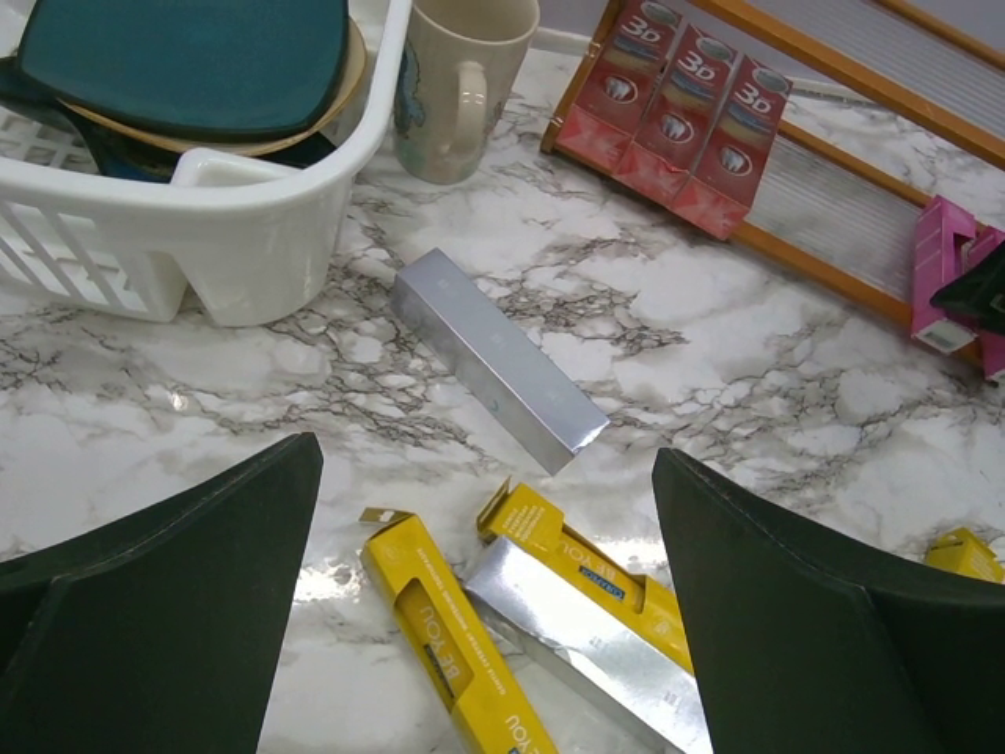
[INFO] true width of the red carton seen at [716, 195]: 2.1 inches
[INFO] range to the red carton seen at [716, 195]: 19.4 inches
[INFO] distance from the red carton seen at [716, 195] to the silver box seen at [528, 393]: 9.5 inches
